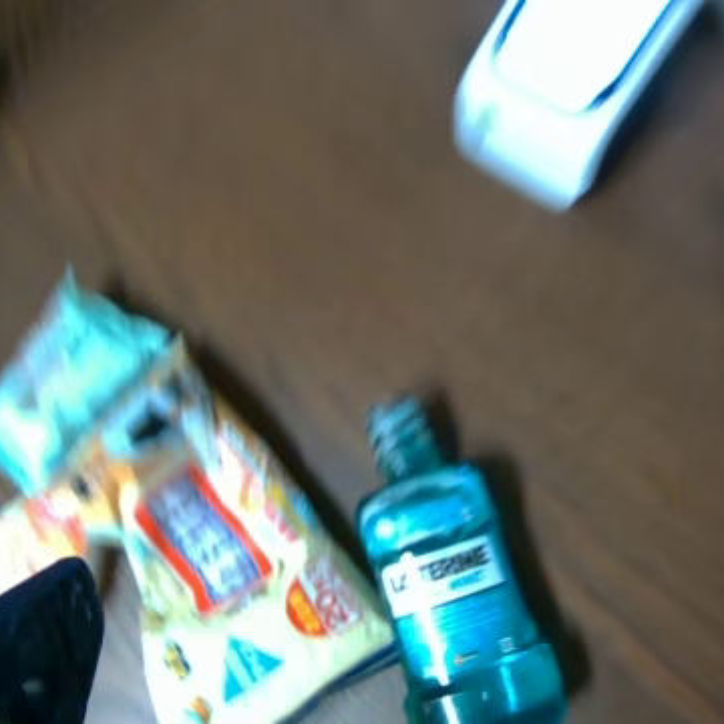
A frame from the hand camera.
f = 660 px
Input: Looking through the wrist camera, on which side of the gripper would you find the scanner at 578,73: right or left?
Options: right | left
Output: right
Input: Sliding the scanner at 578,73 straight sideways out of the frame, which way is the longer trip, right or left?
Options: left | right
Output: left
